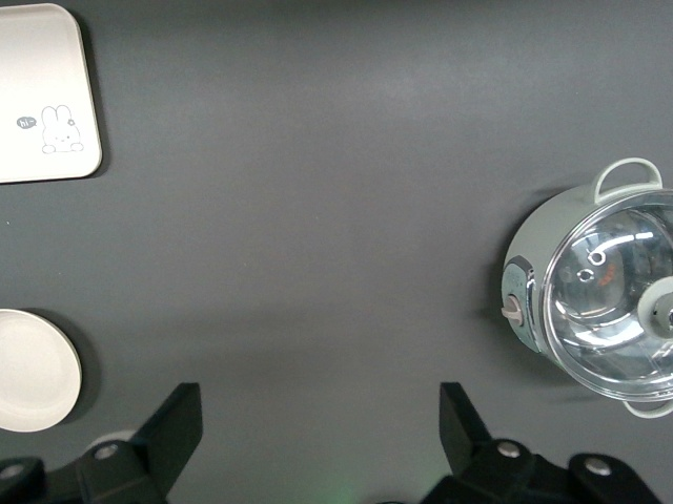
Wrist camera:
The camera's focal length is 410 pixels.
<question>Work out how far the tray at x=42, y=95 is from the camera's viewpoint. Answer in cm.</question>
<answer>55.5 centimetres</answer>
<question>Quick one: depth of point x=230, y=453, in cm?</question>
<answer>65.6 centimetres</answer>
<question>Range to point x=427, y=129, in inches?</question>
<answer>21.7 inches</answer>
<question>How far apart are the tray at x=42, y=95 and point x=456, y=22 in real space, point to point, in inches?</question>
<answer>22.3 inches</answer>
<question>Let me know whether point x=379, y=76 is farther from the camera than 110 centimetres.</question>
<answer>nope</answer>
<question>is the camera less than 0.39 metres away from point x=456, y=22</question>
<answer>nope</answer>
